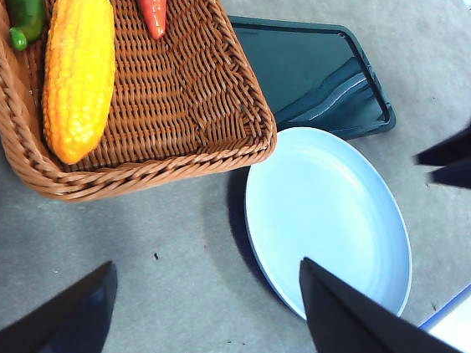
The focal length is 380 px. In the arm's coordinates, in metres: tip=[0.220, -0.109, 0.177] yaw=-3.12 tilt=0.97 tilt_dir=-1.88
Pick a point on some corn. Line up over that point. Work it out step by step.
Corn: at (79, 71)
Going straight down, the gripper lands at: (101, 341)
Error right in the image ~ -0.053 m
Error up in the image ~ 0.157 m
Image right, in the arm's axes = (cos(yaw), sin(yaw)) = (cos(-3.12), sin(-3.12)) = (-1.000, -0.022)
Image up, in the arm's axes = (-sin(yaw), cos(yaw)) = (0.022, -1.000)
Move = error right * image right + error up * image up = -0.053 * (-1.000, -0.022) + 0.157 * (0.022, -1.000) = (0.056, -0.156) m
Target = tip + move = (0.220, -0.109) + (0.056, -0.156) = (0.276, -0.265) m
Distance to move = sqrt(0.056**2 + (-0.156)**2) = 0.166 m
Lined up to begin with (within 0.02 m)? 0.166 >= 0.02, so no
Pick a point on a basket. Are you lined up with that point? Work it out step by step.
Basket: at (187, 103)
Going straight down, the gripper lands at: (101, 341)
Error right in the image ~ 0.046 m
Error up in the image ~ 0.208 m
Image right, in the arm's axes = (cos(yaw), sin(yaw)) = (cos(-3.12), sin(-3.12)) = (-1.000, -0.022)
Image up, in the arm's axes = (-sin(yaw), cos(yaw)) = (0.022, -1.000)
Move = error right * image right + error up * image up = 0.046 * (-1.000, -0.022) + 0.208 * (0.022, -1.000) = (-0.041, -0.209) m
Target = tip + move = (0.220, -0.109) + (-0.041, -0.209) = (0.179, -0.318) m
Distance to move = sqrt((-0.041)**2 + (-0.209)**2) = 0.213 m
Lined up (within 0.02 m)? 0.213 >= 0.02, so no
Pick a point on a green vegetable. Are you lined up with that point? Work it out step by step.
Green vegetable: at (23, 6)
Going straight down, the gripper lands at: (101, 341)
Error right in the image ~ -0.099 m
Error up in the image ~ 0.212 m
Image right, in the arm's axes = (cos(yaw), sin(yaw)) = (cos(-3.12), sin(-3.12)) = (-1.000, -0.022)
Image up, in the arm's axes = (-sin(yaw), cos(yaw)) = (0.022, -1.000)
Move = error right * image right + error up * image up = -0.099 * (-1.000, -0.022) + 0.212 * (0.022, -1.000) = (0.104, -0.210) m
Target = tip + move = (0.220, -0.109) + (0.104, -0.210) = (0.324, -0.319) m
Distance to move = sqrt(0.104**2 + (-0.210)**2) = 0.234 m
Lined up (within 0.02 m)? 0.234 >= 0.02, so no
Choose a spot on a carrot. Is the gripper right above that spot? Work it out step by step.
Carrot: at (154, 2)
Going straight down, the gripper lands at: (101, 341)
Error right in the image ~ -0.004 m
Error up in the image ~ 0.286 m
Image right, in the arm's axes = (cos(yaw), sin(yaw)) = (cos(-3.12), sin(-3.12)) = (-1.000, -0.022)
Image up, in the arm's axes = (-sin(yaw), cos(yaw)) = (0.022, -1.000)
Move = error right * image right + error up * image up = -0.004 * (-1.000, -0.022) + 0.286 * (0.022, -1.000) = (0.010, -0.286) m
Target = tip + move = (0.220, -0.109) + (0.010, -0.286) = (0.230, -0.395) m
Distance to move = sqrt(0.010**2 + (-0.286)**2) = 0.286 m
Lined up (within 0.02 m)? 0.286 >= 0.02, so no
